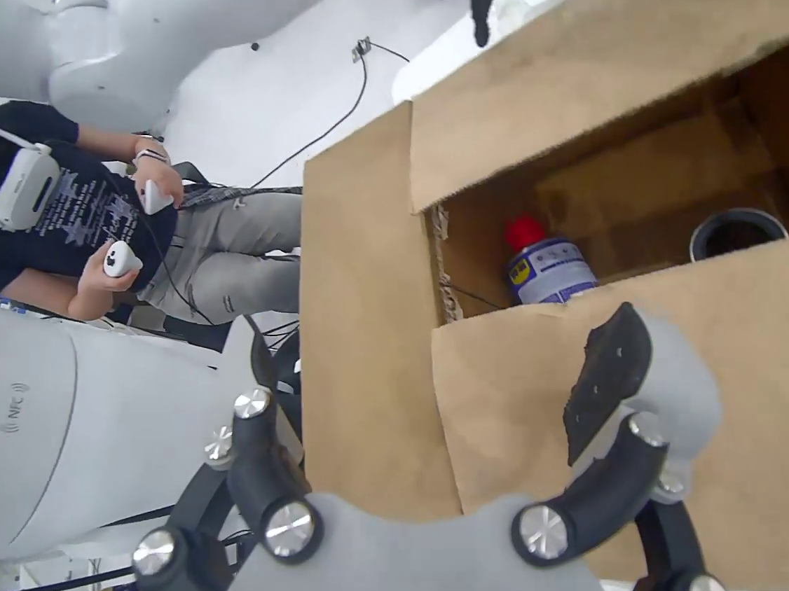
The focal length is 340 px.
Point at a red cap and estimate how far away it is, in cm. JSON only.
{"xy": [525, 229], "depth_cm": 29.0}
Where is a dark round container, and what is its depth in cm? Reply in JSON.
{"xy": [738, 229], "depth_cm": 21.8}
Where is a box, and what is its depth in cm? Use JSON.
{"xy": [600, 111], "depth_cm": 16.8}
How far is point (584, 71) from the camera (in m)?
0.174
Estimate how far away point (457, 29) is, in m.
0.461
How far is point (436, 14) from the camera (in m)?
1.395
